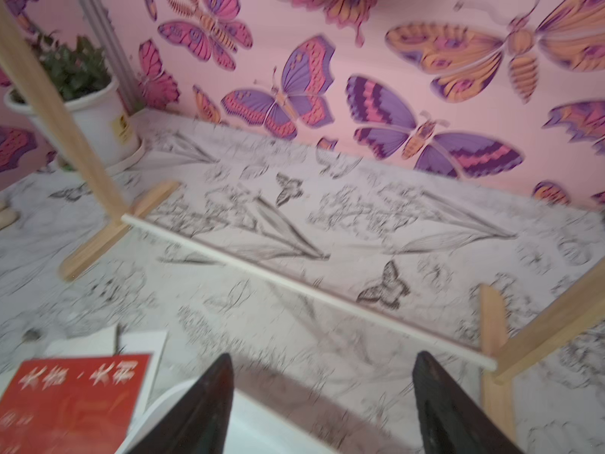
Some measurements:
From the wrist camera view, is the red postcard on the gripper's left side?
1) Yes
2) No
1

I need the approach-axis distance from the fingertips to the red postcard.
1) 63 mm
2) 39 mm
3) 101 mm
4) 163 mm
3

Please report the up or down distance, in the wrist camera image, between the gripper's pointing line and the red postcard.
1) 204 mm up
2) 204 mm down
2

